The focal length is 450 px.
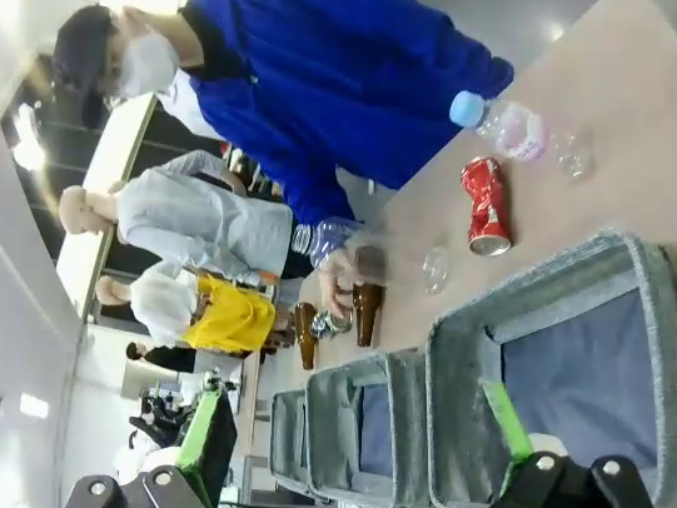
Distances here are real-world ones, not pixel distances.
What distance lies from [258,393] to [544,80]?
2.310 meters

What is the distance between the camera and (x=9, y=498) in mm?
2679

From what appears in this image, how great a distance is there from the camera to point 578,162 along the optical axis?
455mm

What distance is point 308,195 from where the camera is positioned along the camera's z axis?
0.879 metres

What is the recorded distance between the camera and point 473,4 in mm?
2164

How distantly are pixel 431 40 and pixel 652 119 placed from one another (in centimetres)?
38.0

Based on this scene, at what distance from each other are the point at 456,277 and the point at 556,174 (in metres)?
0.220

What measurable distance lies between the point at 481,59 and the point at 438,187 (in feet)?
0.754

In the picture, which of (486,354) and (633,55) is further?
(486,354)

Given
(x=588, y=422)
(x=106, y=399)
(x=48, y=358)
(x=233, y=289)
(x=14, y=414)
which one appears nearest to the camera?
(x=588, y=422)

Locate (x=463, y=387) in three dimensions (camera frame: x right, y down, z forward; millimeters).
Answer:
(149, 157, 509)

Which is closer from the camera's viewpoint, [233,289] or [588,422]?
[588,422]

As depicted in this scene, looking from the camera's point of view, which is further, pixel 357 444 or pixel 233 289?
pixel 233 289

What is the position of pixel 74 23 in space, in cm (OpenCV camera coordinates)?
(-42.9, -38.3, 58.8)

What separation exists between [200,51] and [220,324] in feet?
6.828

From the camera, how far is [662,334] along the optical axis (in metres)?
0.256

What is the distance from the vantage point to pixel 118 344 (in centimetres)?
536.7

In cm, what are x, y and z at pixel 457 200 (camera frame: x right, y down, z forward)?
(18.2, -8.3, 67.9)

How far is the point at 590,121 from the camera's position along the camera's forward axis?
0.446 m

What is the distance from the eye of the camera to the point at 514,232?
1.781ft

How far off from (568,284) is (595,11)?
35.0cm

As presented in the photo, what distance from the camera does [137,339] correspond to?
5387 millimetres

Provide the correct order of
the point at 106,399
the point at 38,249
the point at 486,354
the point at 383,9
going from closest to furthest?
the point at 486,354 < the point at 383,9 < the point at 38,249 < the point at 106,399
